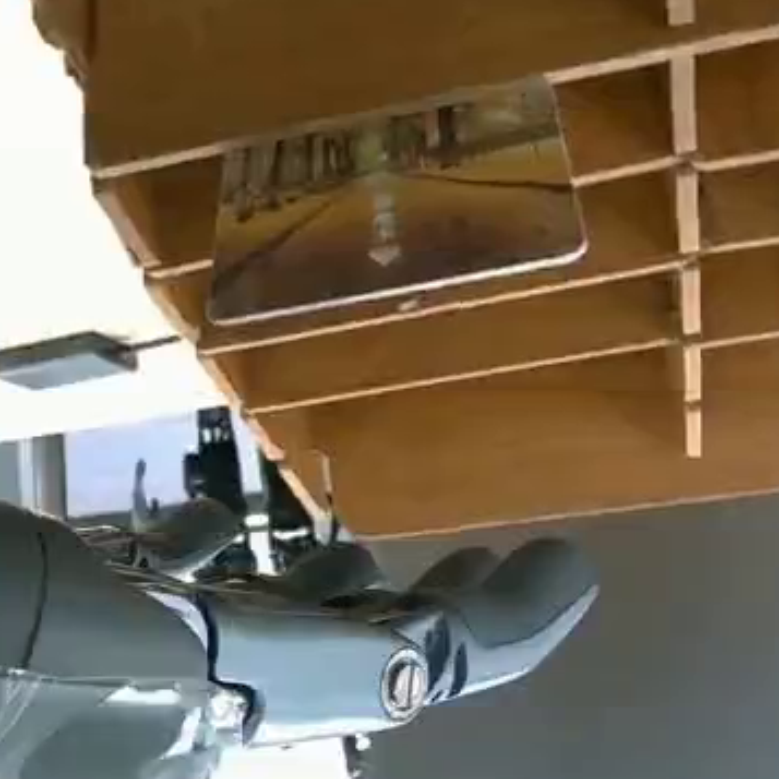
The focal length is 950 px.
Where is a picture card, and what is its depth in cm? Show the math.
Pixel: (391, 197)
Edges: (217, 236), (568, 167)
Apparent size = sqrt((568 - 217)^2 + (236 - 167)^2) = 358 px
Actual size ≈ 5.3 cm
Distance = focal length * actual size / apparent size = 950 * 5.3 / 358 = 14.1 cm
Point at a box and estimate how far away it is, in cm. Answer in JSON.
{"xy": [766, 391], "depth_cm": 24.1}
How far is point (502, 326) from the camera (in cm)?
21.0
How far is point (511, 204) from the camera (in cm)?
13.2
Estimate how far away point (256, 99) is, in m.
0.155
